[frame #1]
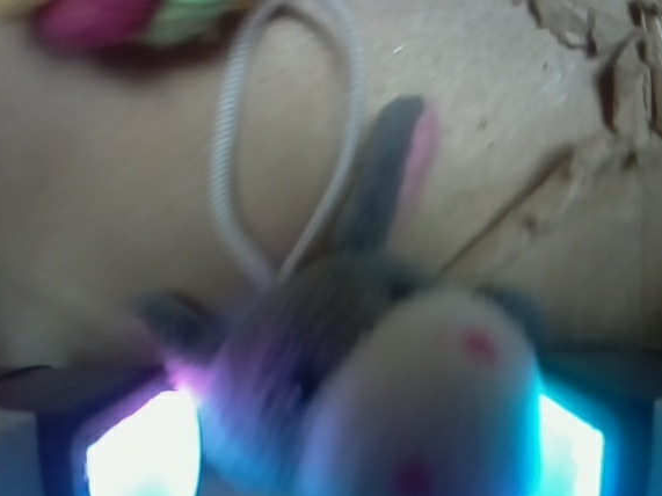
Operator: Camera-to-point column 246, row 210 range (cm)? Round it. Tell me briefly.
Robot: 7 cm, roughly.
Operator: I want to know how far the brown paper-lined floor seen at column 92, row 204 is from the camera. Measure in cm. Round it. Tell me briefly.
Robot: It's about 7 cm away.
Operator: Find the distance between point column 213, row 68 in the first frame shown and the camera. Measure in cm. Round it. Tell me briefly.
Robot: 6 cm.
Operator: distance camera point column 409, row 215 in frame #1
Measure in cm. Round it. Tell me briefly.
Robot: It's roughly 7 cm from the lens.
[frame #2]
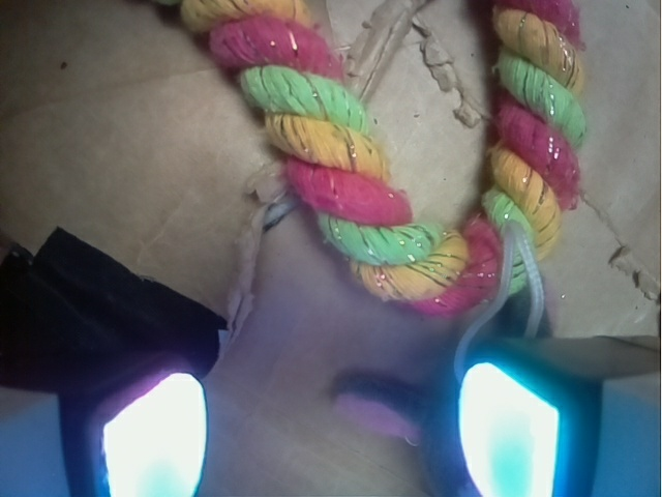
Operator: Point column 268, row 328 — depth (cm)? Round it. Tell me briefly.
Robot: Roughly 9 cm from the viewpoint.
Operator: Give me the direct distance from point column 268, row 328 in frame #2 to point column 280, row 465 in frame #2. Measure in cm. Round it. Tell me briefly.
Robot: approx 4 cm
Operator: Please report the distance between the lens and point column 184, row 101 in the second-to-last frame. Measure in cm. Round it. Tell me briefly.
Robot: It's roughly 6 cm from the lens.
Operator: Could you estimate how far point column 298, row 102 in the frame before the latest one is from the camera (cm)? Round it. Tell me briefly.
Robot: I'd say 6 cm.
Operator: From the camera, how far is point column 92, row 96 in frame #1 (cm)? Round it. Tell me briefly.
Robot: It's roughly 6 cm from the lens.
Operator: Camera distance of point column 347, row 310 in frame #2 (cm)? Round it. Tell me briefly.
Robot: 9 cm, roughly.
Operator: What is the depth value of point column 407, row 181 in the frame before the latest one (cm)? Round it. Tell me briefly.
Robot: Maybe 7 cm.
